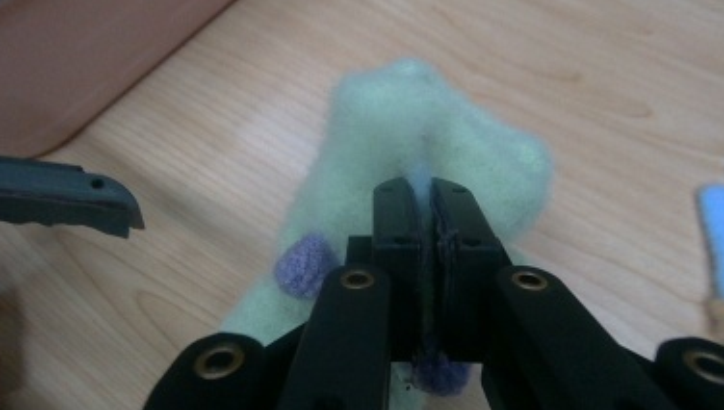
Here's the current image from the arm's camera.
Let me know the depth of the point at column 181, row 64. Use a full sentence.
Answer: In camera coordinates, the point at column 181, row 64 has a depth of 234 millimetres.
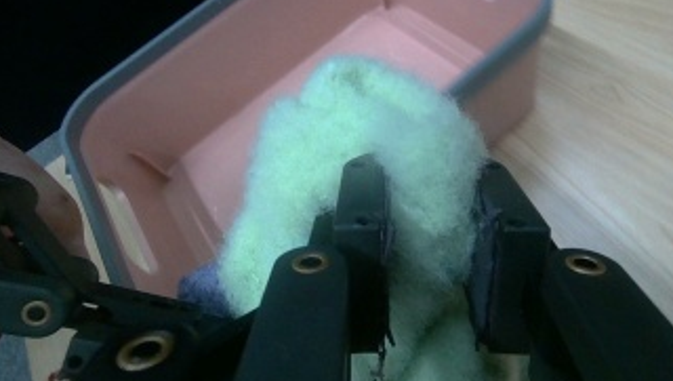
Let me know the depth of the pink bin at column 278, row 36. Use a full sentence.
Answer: In camera coordinates, the pink bin at column 278, row 36 has a depth of 354 millimetres.
